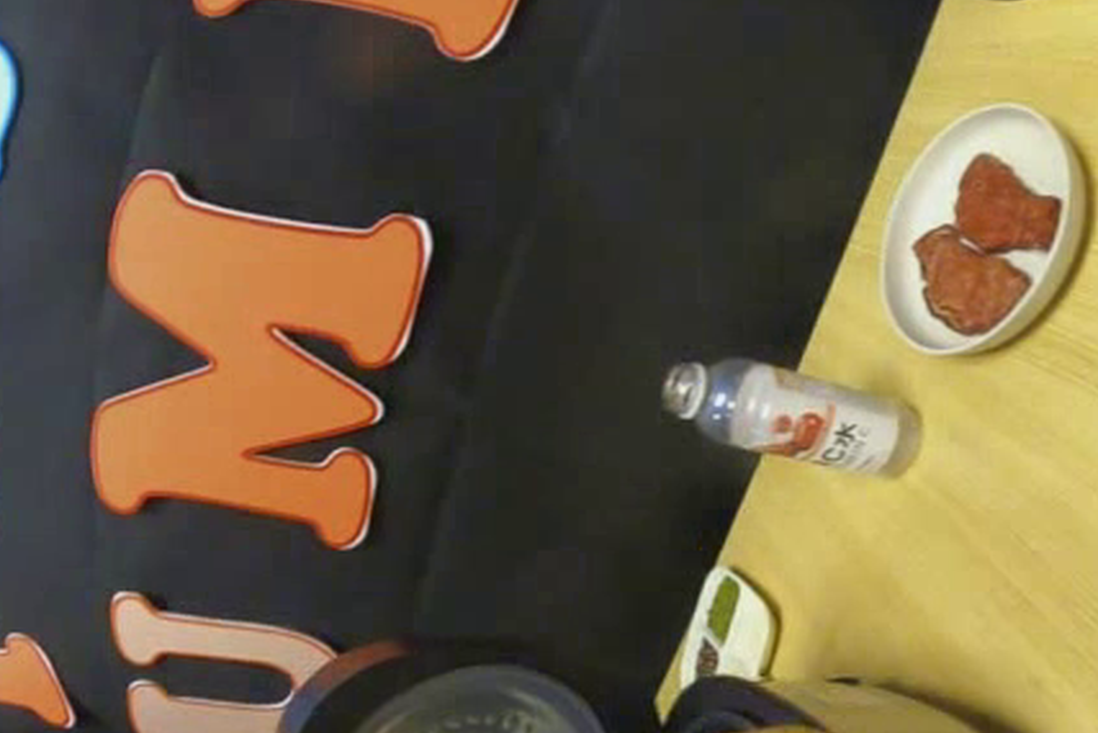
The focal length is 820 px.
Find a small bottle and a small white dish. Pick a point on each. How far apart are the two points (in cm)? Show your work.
Small bottle: at (757, 405), depth ≈ 57.5 cm
Small white dish: at (999, 129), depth ≈ 54.6 cm
Difference across the image ≈ 31.3 cm
Depth difference = 57.5 − 54.6 = 2.9 cm
Straight-line distance = √(difference across the image² + depth difference²) = √(31.3² + 2.9²) = 31.4 cm
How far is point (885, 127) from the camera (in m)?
0.729
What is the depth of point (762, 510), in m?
0.864
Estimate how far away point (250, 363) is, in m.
0.702
